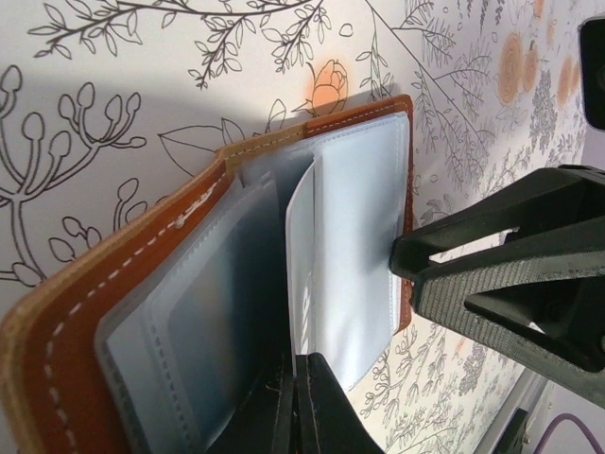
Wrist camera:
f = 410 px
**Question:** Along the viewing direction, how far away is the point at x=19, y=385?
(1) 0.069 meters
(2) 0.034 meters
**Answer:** (1)

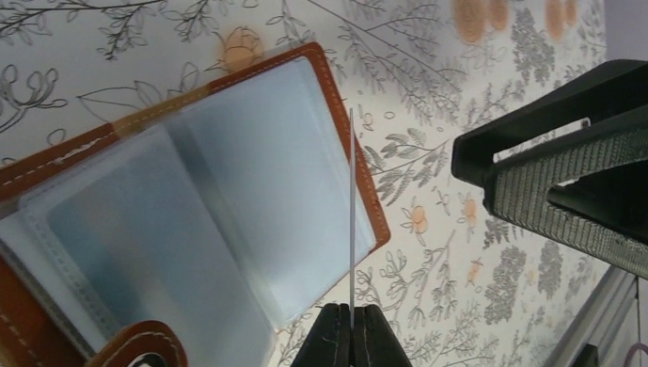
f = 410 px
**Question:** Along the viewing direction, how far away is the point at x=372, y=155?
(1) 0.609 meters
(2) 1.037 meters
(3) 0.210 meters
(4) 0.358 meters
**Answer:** (3)

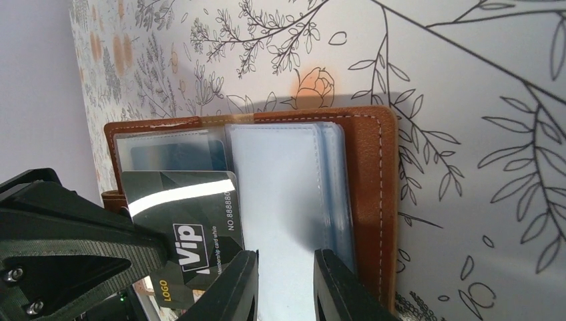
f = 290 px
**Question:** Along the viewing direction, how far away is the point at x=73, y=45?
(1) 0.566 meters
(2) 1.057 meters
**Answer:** (1)

